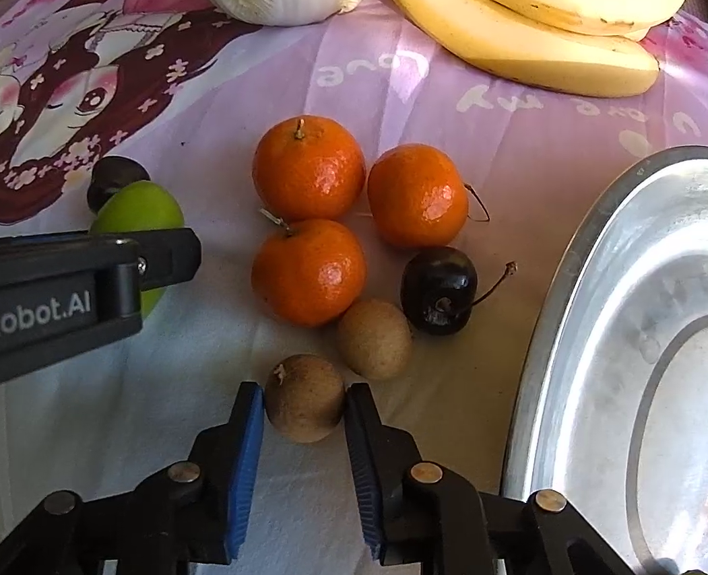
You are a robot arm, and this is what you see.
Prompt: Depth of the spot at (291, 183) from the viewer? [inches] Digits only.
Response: 5.2

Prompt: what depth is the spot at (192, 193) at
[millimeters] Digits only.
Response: 163

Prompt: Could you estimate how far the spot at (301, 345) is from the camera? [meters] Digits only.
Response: 0.138

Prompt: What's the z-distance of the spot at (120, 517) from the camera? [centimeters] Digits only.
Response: 6.2

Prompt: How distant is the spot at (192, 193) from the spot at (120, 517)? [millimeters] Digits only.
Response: 135

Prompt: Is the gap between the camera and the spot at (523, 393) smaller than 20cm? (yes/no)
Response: yes

